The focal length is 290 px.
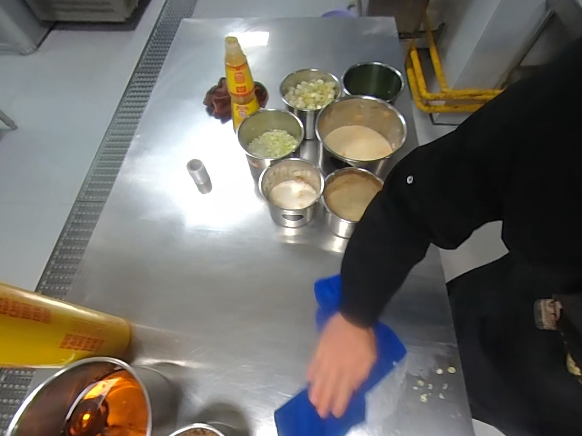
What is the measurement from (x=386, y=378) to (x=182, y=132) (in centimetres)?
78.5

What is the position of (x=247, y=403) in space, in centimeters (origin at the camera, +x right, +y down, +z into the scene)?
(-7.7, 32.9, 51.5)

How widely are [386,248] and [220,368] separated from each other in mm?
375

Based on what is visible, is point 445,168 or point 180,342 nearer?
point 445,168

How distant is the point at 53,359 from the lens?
16.51 inches

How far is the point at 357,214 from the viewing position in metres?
0.650

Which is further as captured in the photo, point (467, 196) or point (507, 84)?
point (507, 84)

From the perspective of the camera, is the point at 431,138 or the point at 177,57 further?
the point at 431,138

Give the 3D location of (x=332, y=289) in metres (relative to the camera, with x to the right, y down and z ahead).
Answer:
(0.084, 0.146, 0.593)

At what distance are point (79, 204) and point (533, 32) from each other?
242.7 cm

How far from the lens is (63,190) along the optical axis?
85.65 inches

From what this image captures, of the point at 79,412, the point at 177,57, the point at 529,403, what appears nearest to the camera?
the point at 79,412

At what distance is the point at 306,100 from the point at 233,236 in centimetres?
41.1

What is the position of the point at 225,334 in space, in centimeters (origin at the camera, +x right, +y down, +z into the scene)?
(-12.9, 22.8, 56.8)

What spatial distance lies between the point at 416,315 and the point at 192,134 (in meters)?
0.731

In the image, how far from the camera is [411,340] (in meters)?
0.554

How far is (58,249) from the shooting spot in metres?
1.532

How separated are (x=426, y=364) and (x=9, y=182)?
256.6 centimetres

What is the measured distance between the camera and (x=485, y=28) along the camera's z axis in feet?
4.429

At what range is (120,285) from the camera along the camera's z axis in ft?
2.103

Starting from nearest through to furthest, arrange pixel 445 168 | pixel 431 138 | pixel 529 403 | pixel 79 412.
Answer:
pixel 445 168, pixel 79 412, pixel 529 403, pixel 431 138

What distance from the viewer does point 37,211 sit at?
6.671 feet

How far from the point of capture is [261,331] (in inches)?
22.39
